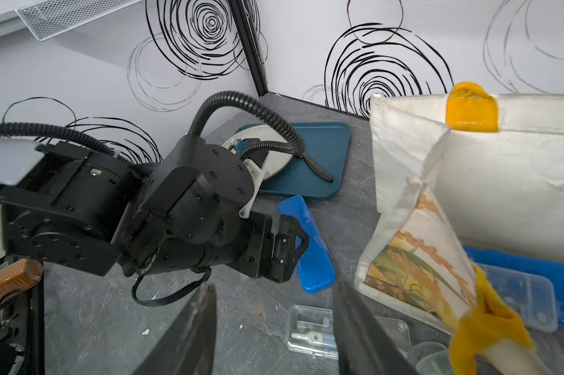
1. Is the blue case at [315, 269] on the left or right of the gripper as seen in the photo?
right
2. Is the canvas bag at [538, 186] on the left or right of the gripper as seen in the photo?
right
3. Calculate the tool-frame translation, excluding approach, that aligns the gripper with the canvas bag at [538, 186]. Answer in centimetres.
23.0 to the right, 3.7 down
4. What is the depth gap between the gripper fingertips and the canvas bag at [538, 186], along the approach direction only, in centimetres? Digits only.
12.3
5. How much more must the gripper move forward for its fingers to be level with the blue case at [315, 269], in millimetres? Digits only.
185
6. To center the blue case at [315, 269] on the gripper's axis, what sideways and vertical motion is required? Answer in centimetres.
5.6 to the right, 20.9 down
